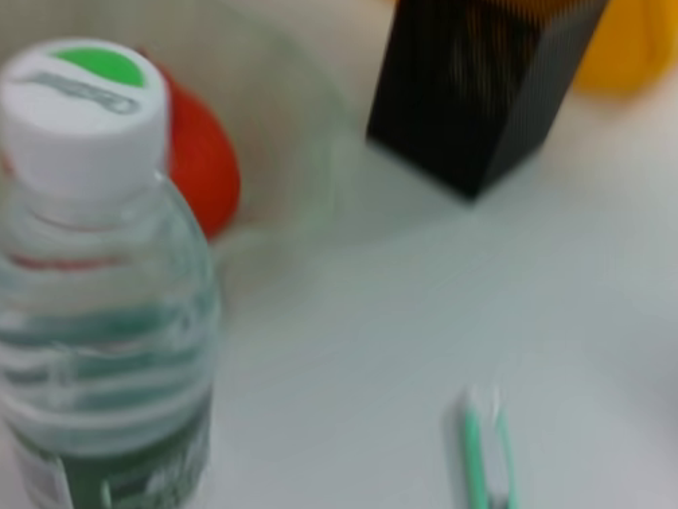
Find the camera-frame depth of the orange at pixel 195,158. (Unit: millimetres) The depth is 336 mm.
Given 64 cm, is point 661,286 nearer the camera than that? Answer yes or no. yes
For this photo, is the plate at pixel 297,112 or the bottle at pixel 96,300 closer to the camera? The bottle, it seems.
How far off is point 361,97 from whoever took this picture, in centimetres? Its depth is about 46.2 cm.
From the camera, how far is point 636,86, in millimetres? Estimated at 511 mm.
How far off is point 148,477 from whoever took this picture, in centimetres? Roughly 23.1 cm.
